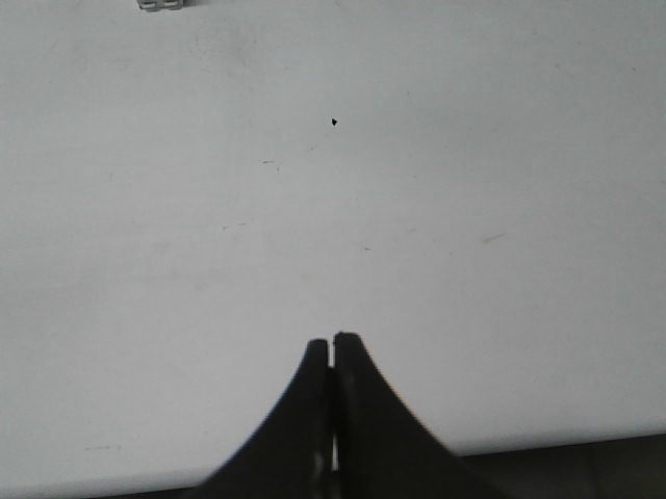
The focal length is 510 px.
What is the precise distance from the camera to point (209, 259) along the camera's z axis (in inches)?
13.18

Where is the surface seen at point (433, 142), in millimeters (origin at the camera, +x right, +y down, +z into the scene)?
(74, -68, 367)

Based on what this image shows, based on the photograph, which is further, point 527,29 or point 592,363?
point 527,29

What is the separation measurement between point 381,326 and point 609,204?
0.177m

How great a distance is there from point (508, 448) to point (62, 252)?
0.299 metres

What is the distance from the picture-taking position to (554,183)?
35.4 centimetres

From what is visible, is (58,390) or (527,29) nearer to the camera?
(58,390)

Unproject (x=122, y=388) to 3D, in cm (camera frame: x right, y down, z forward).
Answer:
(-12.2, 8.9, 30.5)

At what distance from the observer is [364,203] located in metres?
0.349

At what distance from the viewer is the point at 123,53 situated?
397 millimetres

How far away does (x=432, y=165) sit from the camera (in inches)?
14.18

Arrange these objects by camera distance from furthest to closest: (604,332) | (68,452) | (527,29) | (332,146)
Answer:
(527,29)
(332,146)
(604,332)
(68,452)

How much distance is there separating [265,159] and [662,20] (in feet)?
1.094

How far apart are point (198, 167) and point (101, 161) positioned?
68 mm

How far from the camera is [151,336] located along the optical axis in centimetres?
31.6

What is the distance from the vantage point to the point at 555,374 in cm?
30.6

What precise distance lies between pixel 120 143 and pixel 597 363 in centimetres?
34.5

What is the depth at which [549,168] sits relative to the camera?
359 mm

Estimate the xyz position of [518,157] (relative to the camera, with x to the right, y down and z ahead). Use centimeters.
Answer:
(13.3, -5.6, 36.2)

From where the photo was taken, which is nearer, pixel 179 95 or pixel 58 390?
pixel 58 390

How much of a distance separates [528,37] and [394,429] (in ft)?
1.314

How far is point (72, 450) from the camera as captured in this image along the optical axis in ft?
0.962

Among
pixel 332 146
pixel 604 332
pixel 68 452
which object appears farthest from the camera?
pixel 332 146
